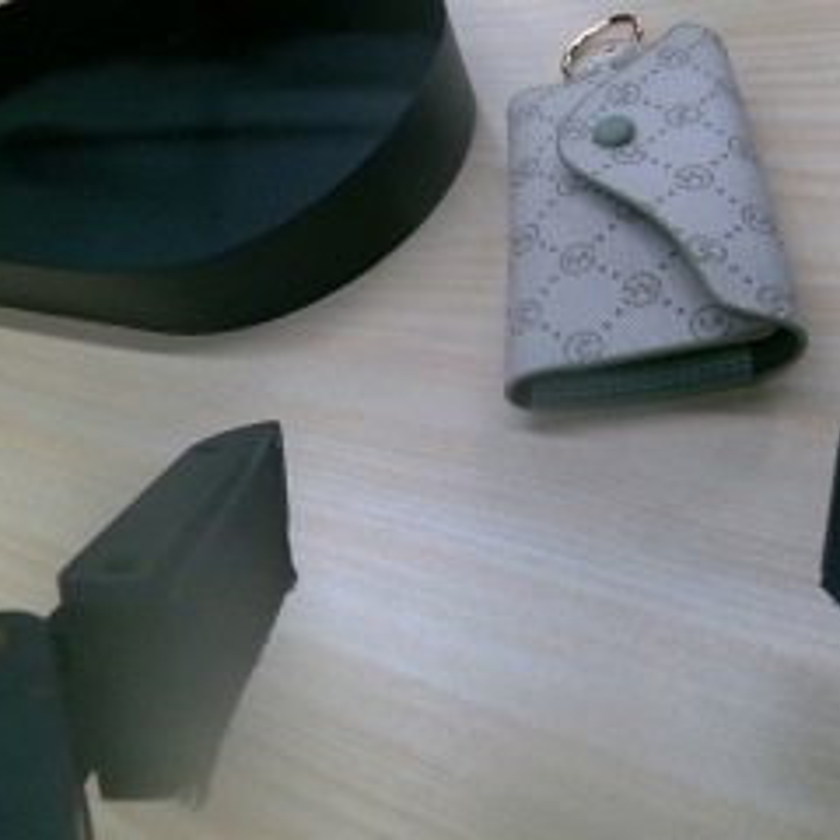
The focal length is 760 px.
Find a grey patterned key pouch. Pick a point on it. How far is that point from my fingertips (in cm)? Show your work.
Where the fingertips would meet: at (549, 463), depth ≈ 11.2 cm
Grey patterned key pouch: at (652, 316), depth ≈ 16.3 cm
Forward = object depth − fingertip depth = 16.3 − 11.2 = 5.1 cm
Right of the fingertips ≈ 2.6 cm
Down from the fingertips ≈ -2.9 cm
Straight-line distance = √(forward² + right² + down²) = √(5.1² + 2.6² + (-2.9)²) = 6.4 cm
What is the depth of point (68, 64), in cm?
36.2
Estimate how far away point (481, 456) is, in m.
0.181
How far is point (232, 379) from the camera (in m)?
0.218
